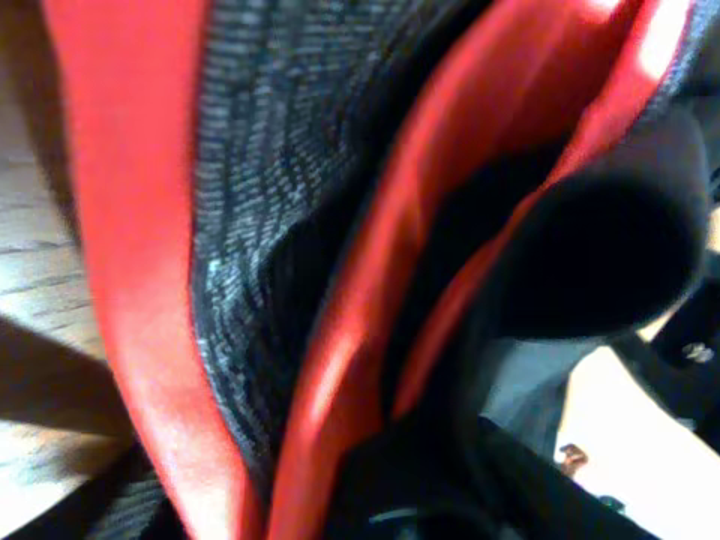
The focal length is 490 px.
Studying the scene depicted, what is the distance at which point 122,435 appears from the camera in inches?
3.25

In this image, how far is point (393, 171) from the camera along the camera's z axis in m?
0.071

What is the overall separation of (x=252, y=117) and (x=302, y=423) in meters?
0.041

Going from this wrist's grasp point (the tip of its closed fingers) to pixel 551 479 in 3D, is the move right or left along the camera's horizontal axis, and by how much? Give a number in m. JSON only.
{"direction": "right", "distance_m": 0.034}

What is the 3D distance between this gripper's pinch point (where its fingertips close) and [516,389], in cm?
4.0

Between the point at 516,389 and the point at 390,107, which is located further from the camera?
the point at 516,389

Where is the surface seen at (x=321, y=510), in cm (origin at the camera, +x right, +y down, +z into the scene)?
(-0.5, 3.4, 6.8)

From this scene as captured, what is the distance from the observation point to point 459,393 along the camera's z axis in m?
0.073

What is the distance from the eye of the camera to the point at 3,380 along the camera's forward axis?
0.059m

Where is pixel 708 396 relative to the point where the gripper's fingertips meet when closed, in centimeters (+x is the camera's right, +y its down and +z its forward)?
(12.9, 1.0, 8.3)

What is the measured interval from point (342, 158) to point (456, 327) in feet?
0.100

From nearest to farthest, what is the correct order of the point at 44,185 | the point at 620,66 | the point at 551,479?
the point at 44,185 < the point at 551,479 < the point at 620,66

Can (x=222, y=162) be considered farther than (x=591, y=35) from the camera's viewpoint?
No

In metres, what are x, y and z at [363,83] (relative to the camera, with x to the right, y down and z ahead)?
(0.000, -0.026, 0.068)

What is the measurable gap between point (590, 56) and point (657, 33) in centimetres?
1.5

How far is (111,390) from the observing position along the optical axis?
74 millimetres

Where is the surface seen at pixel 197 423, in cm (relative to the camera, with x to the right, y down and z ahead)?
(-2.2, 2.1, 6.4)

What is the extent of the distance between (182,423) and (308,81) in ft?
0.155

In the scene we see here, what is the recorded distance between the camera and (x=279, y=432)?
0.239ft

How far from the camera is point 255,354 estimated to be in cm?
6.9

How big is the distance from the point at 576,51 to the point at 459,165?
0.096ft

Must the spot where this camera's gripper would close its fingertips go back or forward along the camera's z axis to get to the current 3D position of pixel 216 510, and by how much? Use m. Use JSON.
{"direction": "back", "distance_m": 0.026}

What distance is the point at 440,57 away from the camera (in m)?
0.075

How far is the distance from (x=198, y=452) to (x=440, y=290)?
4.4 centimetres

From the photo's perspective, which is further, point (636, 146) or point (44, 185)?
point (636, 146)

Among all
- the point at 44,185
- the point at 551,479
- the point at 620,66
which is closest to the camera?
the point at 44,185

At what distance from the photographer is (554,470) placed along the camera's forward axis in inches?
2.84
